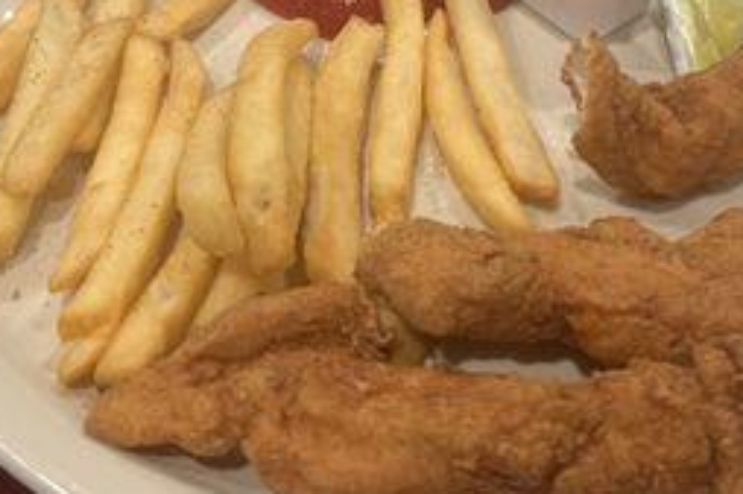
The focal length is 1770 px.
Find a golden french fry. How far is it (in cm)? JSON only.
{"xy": [138, 209], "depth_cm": 43.0}
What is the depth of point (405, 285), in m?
0.397
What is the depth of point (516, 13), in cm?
50.8
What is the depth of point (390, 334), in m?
0.402
